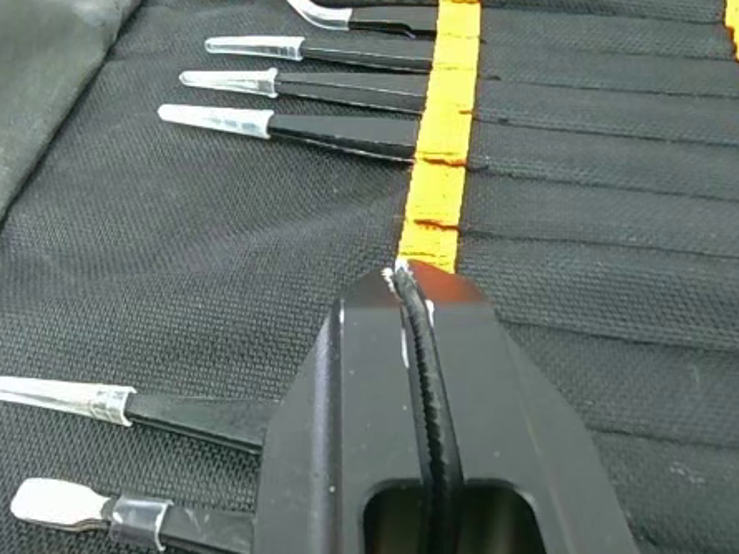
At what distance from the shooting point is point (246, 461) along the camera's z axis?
95 millimetres

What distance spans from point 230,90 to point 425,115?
0.154 ft

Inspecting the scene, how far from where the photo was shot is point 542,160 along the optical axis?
12.5 centimetres

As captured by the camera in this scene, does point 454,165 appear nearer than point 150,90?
Yes

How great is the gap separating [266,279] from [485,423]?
0.059 m

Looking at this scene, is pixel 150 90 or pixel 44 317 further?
pixel 150 90

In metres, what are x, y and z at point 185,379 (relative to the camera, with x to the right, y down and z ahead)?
(-0.030, 0.016, 0.104)

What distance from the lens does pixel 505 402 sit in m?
0.068

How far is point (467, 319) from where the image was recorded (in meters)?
0.082

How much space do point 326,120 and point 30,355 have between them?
2.84 inches

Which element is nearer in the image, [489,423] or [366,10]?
[489,423]

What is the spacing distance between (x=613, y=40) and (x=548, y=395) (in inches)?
4.13

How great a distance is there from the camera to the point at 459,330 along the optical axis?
78 mm

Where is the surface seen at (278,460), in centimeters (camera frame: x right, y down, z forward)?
(-0.9, 1.8, 6.5)

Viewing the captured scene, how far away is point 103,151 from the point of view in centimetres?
13.8

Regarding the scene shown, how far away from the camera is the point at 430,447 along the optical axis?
6.3 cm

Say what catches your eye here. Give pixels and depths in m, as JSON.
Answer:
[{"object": "open tool roll", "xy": [600, 196], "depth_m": 0.119}, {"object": "orange-bound black fabric tool roll", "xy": [600, 246], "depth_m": 0.113}, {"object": "tweezer", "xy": [427, 395], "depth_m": 0.069}]

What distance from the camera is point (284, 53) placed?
15.1 centimetres
